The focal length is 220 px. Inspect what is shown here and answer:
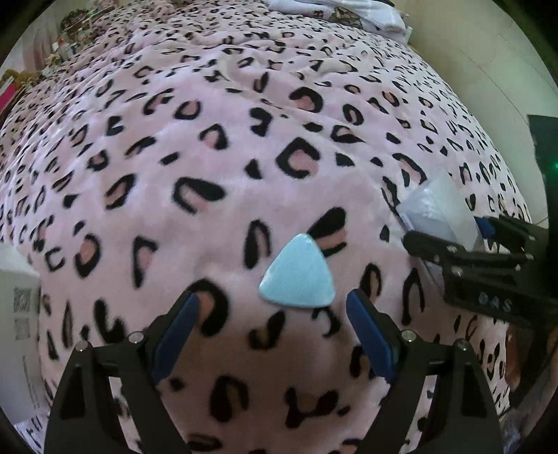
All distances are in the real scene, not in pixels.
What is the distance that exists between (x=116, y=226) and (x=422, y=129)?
0.343 m

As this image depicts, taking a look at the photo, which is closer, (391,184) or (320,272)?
(320,272)

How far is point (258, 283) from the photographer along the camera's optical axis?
13.1 centimetres

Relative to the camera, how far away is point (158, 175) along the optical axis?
15.2cm

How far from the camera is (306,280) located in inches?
4.63

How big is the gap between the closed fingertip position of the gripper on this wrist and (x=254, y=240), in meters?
0.034

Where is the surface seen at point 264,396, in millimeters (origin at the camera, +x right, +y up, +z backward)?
(-5, -104, -109)

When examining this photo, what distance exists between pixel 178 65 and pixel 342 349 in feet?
1.272

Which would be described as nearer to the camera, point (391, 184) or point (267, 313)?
point (267, 313)

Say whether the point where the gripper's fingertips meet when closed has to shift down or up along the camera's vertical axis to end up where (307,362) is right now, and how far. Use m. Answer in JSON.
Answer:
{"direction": "down", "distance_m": 0.048}

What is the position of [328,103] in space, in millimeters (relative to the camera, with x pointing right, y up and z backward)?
(60, 142, -196)

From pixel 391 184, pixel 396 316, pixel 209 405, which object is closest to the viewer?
pixel 209 405

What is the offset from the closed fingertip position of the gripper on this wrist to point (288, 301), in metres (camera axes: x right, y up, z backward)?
(0.009, -0.003, 0.013)

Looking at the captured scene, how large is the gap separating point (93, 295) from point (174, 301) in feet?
0.231

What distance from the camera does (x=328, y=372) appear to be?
119 millimetres

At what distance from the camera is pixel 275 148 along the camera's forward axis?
160 mm

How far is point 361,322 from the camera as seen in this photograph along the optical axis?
3.67 inches

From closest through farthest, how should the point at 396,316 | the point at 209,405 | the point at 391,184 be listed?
1. the point at 209,405
2. the point at 396,316
3. the point at 391,184

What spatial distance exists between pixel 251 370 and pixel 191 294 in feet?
0.197

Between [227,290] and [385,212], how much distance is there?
12.8cm

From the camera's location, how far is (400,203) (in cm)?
15.7

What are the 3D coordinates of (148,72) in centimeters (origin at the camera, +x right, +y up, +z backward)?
(-18.4, 23.7, -20.8)

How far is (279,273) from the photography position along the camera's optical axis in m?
0.119

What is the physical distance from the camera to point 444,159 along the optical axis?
0.183 m

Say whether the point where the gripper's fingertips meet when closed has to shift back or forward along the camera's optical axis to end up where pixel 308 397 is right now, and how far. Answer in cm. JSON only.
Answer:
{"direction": "back", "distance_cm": 1.8}

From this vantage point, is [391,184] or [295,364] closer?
[295,364]

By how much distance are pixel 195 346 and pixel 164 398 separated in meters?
0.051
